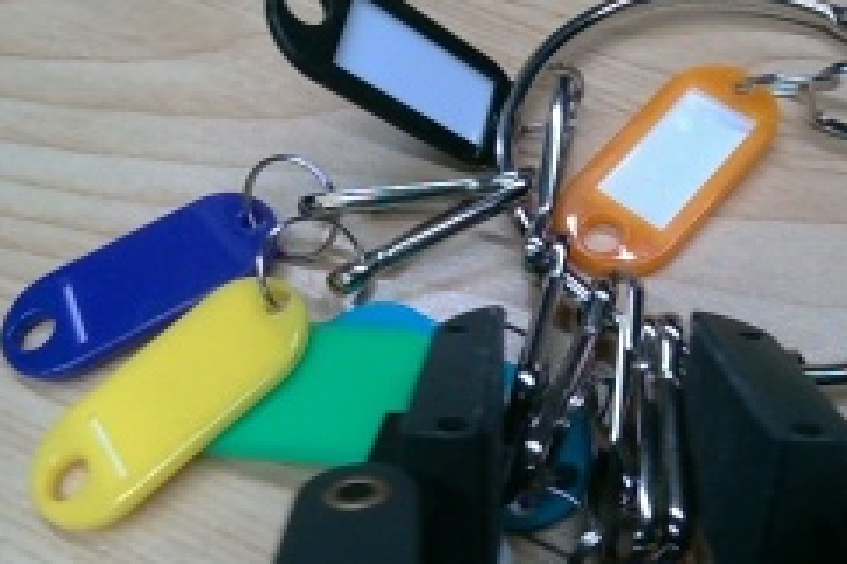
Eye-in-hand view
Prompt: With the photo rotated by two full turns, is the orange tag at (680, 152) to the left or right of the yellow tag at (183, 390)?
Response: Right

Prompt: Which sideways nudge to the blue tag at (106, 303) is the risky one with the orange tag at (680, 152) nearby, right or left from the camera's view?
Response: Right

Prompt: Would it be wrong to say the yellow tag at (183, 390) is in the right half of the picture?
Response: Yes

